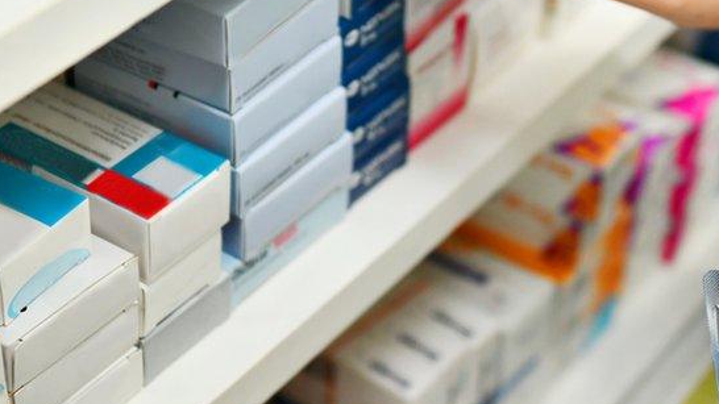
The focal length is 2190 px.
How far away does the white cardboard box seen at <210, 117> sit from the point where this was shot? Give it in millimeters. 828
distance the medicine box stack seen at <249, 88> and the white cardboard box seen at <210, 117>
Give it in millimeters. 19
